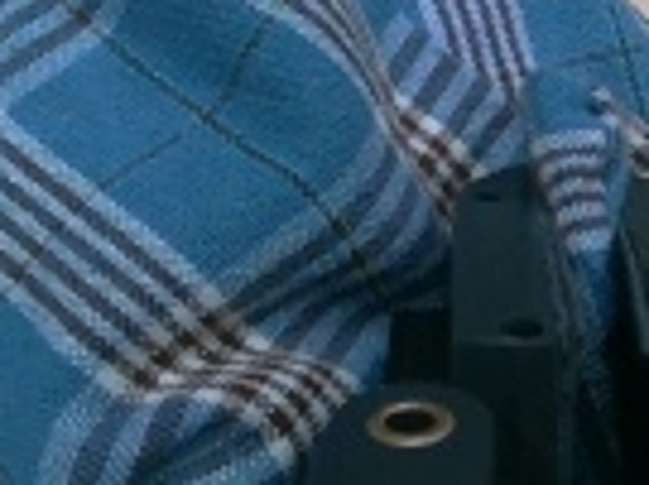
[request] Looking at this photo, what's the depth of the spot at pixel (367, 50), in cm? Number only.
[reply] 10.4
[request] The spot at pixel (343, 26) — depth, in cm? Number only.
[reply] 10.2
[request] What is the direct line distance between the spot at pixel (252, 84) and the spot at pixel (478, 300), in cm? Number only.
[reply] 3.3
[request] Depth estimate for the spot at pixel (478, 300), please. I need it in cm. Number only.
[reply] 7.9
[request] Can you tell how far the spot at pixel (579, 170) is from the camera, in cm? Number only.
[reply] 9.7
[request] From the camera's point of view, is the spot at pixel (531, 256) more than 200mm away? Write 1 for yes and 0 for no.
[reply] 0
